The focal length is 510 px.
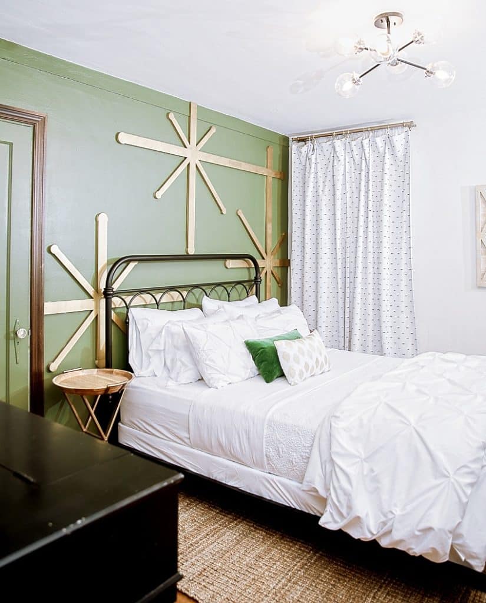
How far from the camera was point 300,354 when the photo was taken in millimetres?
3207

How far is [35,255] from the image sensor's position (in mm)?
3010

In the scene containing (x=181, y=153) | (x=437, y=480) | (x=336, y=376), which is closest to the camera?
(x=437, y=480)

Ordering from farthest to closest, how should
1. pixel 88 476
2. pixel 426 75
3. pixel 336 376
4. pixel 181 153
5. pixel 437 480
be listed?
pixel 181 153 → pixel 336 376 → pixel 426 75 → pixel 437 480 → pixel 88 476

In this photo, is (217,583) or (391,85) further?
(391,85)

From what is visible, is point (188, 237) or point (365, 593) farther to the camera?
point (188, 237)

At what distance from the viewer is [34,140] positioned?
2973mm

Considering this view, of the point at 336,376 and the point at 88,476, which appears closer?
the point at 88,476

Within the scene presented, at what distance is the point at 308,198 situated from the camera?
191 inches

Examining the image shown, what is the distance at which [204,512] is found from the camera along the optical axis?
2.83 metres

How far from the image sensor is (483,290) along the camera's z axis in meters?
4.21

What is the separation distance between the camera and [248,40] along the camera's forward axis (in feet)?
9.23

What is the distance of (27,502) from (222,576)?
155 centimetres

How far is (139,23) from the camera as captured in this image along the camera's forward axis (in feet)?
8.63

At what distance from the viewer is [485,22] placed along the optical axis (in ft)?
8.56

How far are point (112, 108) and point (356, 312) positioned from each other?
2.63m

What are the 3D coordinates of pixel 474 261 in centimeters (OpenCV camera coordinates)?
(193, -33, 425)

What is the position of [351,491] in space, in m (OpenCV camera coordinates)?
(0.47, 0.82, 2.18)

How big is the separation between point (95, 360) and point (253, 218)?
2072 millimetres

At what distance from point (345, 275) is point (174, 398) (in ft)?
7.62

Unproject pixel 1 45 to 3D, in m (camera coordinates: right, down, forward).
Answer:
(-1.33, -1.41, 2.81)

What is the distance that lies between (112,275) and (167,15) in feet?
5.07

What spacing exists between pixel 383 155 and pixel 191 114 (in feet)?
5.62
